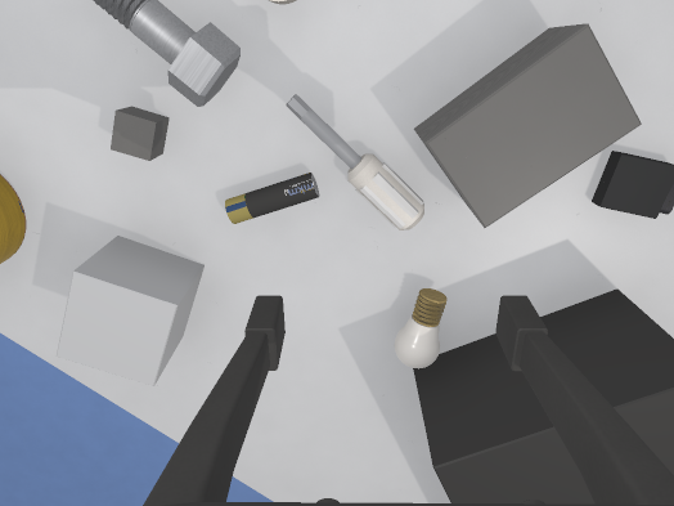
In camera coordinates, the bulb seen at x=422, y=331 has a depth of 29 cm.
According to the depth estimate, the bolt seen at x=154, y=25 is 23 cm from the camera.
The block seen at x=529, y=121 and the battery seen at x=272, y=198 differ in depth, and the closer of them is the block.
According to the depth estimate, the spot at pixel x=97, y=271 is 25 cm from the camera.
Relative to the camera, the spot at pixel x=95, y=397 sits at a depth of 123 cm.
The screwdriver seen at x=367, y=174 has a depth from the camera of 26 cm.
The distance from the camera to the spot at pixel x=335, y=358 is 32 cm.
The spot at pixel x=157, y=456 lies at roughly 130 cm from the camera.
